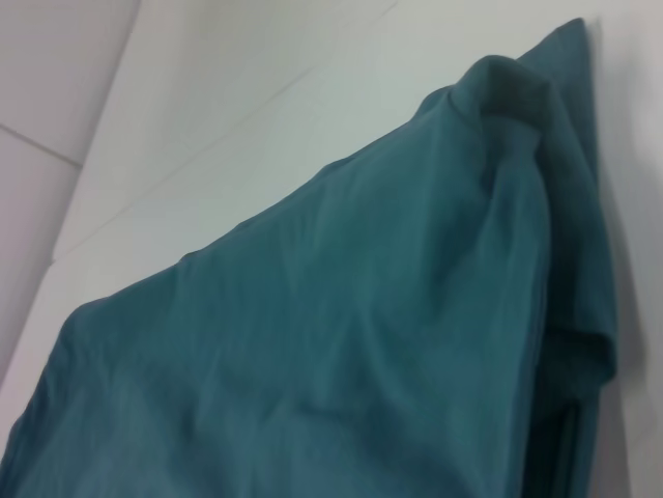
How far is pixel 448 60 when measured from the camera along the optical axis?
1.196 ft

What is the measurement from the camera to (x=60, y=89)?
1.026m

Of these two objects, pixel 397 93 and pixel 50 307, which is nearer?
pixel 397 93

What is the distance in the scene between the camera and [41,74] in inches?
39.76

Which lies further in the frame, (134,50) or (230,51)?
(134,50)

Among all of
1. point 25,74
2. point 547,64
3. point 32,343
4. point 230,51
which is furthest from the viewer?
point 25,74

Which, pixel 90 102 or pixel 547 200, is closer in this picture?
pixel 547 200

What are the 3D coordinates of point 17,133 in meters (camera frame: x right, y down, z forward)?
(-0.492, -0.182, 0.973)

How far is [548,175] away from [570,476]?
117 millimetres

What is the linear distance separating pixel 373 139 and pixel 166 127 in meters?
0.428

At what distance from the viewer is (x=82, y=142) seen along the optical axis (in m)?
1.039

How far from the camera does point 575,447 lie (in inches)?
8.27

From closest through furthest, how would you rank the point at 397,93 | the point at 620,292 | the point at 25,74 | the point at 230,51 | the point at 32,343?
1. the point at 620,292
2. the point at 397,93
3. the point at 230,51
4. the point at 32,343
5. the point at 25,74

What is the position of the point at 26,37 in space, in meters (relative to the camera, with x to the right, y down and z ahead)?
(-0.491, -0.338, 1.000)

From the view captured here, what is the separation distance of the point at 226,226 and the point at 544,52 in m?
0.285

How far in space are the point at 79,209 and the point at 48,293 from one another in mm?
134

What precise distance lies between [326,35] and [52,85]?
68.9 centimetres

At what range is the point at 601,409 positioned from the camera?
215mm

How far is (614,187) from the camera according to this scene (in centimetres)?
24.8

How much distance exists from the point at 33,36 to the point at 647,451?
3.528 ft

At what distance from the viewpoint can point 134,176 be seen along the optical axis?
0.769m

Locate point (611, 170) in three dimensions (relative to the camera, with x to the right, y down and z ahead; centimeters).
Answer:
(10.9, -3.2, 25.2)

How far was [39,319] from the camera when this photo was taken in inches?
33.04
